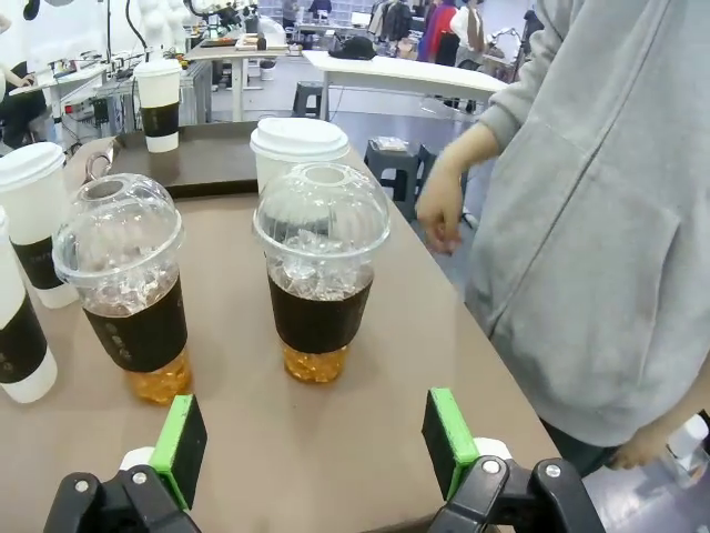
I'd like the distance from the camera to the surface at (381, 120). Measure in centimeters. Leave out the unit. 408.6
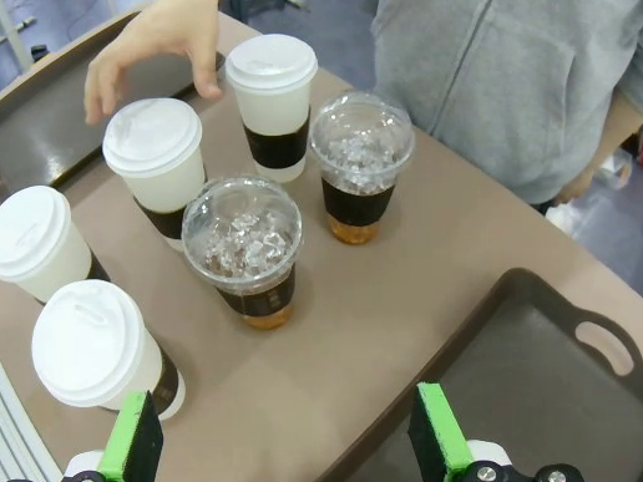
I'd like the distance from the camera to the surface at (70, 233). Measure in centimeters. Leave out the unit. 33.8
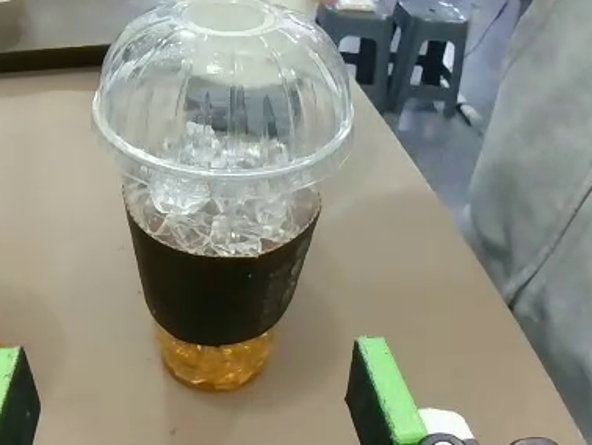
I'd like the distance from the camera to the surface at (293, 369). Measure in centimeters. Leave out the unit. 28.6
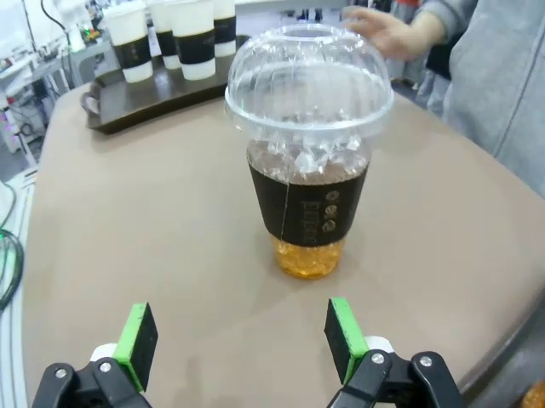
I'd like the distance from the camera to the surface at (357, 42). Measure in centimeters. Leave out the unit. 13.5
